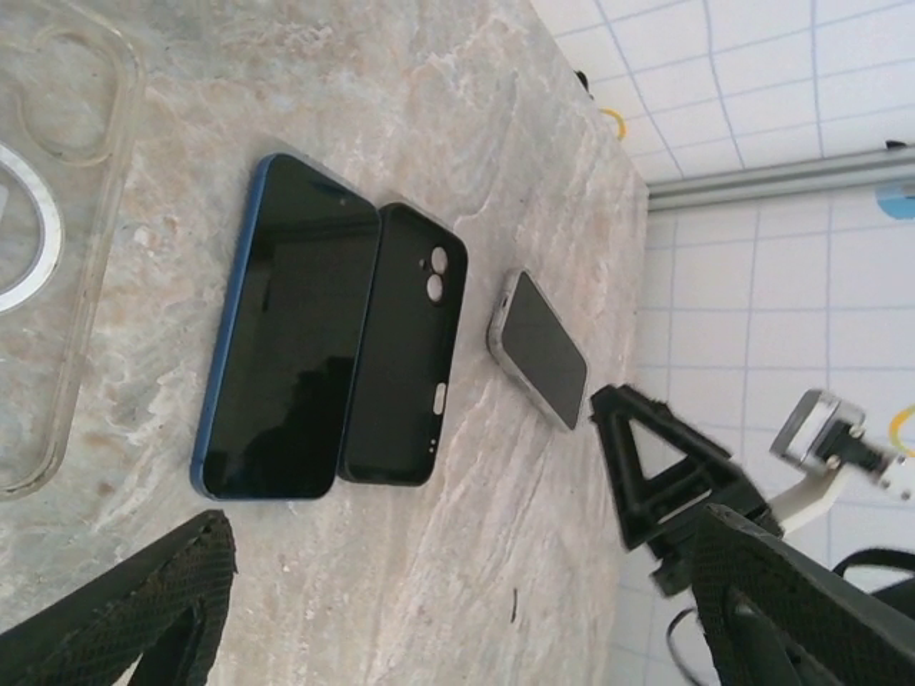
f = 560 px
In cm, what are the coordinates of the blue phone in a camera-aligned frame (x right, y forward, z up) whose origin is the gripper's fingertip point?
=> [-7.9, 14.3, -0.3]
